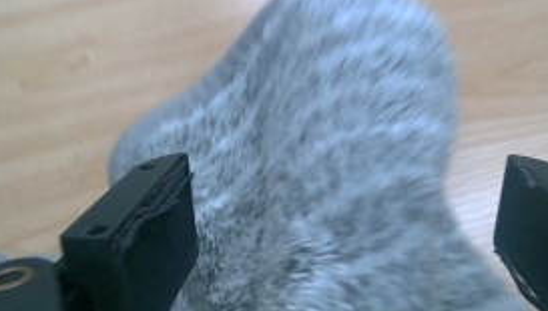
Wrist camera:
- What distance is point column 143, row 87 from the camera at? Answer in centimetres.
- About 18.4 cm.
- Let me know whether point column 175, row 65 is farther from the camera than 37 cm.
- No.
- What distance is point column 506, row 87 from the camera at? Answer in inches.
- 6.8 in or so.
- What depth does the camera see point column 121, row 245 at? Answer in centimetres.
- Roughly 7.2 cm.
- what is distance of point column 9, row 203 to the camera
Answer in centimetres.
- It's roughly 16.1 cm from the lens.
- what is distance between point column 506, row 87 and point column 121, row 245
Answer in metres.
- roughly 0.163 m
